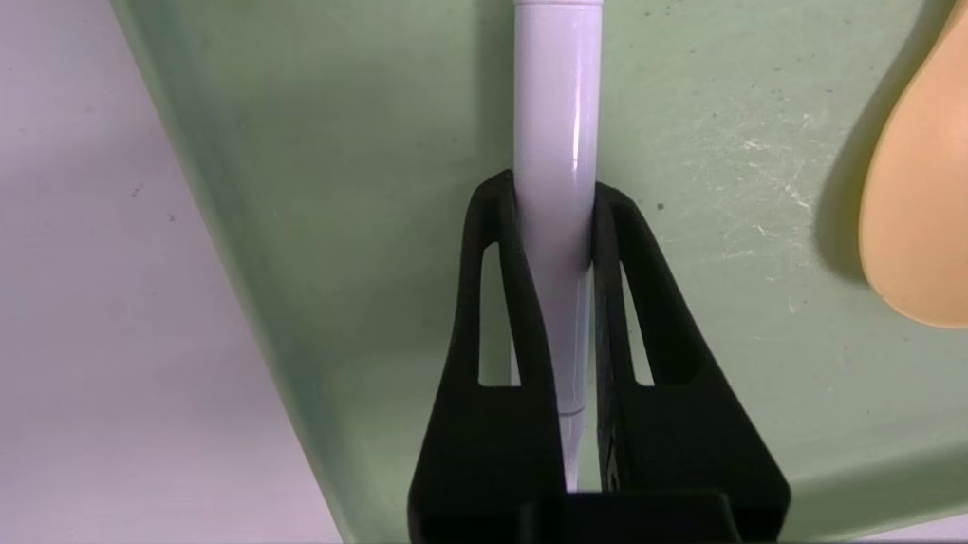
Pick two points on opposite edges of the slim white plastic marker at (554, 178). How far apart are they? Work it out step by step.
Real span ≈ 1.8 cm
Edges: (514, 178), (595, 180)
Span in pixels = √((595 - 514)² + (180 - 178)²) = 81 px
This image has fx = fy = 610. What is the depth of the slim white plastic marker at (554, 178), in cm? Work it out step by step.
Distance = focal length × real span / span in pixels = 610 × 1.8 / 81 = 13.6 cm
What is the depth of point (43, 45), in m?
0.122
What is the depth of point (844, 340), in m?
0.138
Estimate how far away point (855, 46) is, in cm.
12.2
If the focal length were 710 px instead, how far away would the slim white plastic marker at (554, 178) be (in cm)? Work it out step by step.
Distance = focal length × real span / span in pixels = 710 × 1.8 / 81 = 15.8 cm
